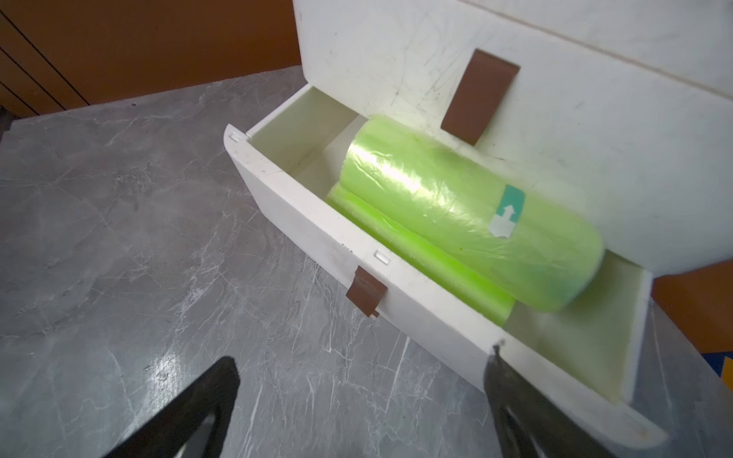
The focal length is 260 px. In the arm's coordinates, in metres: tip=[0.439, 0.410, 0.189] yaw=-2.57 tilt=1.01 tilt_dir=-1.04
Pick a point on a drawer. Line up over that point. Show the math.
Drawer: at (573, 350)
Where the gripper would land: (349, 381)
Gap right in the image ~ 0.131 m
Gap up in the image ~ 0.013 m
Image right, in the arm's axes = (cos(yaw), sin(yaw)) = (cos(-2.57), sin(-2.57)) = (-0.841, -0.541)
Image up, in the arm's axes = (-sin(yaw), cos(yaw)) = (0.541, -0.841)
Move = gap right * image right + gap up * image up = 0.131 * (-0.841, -0.541) + 0.013 * (0.541, -0.841) = (-0.103, -0.082) m
New position = tip + move = (0.439, 0.410) + (-0.103, -0.082) = (0.336, 0.328) m
Distance to move = sqrt((-0.103)**2 + (-0.082)**2) = 0.132 m
Lined up to begin with (within 0.02 m)? 0.132 >= 0.02, so no
